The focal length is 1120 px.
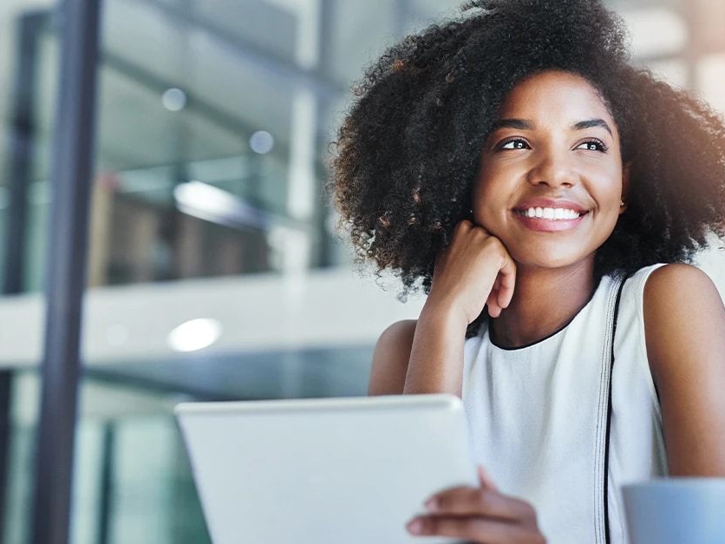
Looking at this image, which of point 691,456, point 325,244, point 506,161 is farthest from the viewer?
point 325,244

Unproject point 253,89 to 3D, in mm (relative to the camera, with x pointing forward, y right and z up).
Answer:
(3275, -316, 530)

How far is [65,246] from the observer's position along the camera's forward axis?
10.6 feet

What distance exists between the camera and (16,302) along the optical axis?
131 inches

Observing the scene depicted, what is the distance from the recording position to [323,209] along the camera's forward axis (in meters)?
3.13

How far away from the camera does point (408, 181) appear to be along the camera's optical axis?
1.35 m

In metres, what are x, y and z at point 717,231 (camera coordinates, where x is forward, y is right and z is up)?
(1.40, 0.45, 0.05)

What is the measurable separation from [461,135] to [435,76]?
0.10m

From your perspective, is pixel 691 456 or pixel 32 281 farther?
pixel 32 281

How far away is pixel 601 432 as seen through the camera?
45.5 inches

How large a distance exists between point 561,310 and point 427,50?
1.19 feet

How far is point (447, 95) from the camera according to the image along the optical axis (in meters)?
1.31

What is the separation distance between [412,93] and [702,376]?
20.1 inches

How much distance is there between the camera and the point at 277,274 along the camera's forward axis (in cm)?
317

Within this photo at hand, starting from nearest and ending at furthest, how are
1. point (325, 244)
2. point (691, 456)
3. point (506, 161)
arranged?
point (691, 456) → point (506, 161) → point (325, 244)

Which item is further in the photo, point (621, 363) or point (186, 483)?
point (186, 483)

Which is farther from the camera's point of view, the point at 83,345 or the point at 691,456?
the point at 83,345

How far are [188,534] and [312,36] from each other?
1454mm

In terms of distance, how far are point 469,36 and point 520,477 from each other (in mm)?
517

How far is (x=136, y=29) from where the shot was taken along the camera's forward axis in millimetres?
3377

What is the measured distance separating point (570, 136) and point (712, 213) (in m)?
0.26

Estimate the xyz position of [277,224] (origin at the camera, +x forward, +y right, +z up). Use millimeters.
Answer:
(3180, -239, 135)

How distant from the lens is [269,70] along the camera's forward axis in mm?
3253
